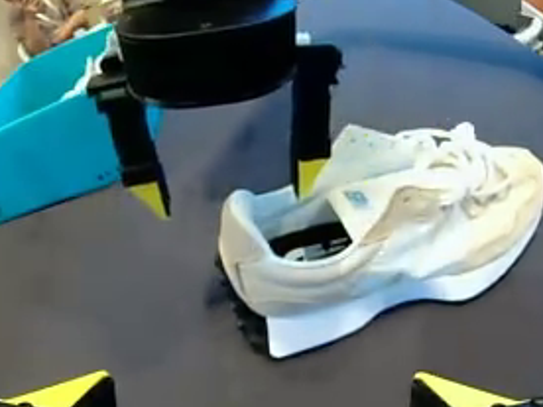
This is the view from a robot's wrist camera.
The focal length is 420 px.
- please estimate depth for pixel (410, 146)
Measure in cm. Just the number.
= 29.9
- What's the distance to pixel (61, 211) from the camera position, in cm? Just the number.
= 52.2
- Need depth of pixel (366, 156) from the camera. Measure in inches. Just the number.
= 11.9
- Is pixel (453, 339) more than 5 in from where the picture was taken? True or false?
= True.
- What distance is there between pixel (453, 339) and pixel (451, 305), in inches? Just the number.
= 1.2
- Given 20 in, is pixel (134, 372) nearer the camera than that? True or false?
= True.
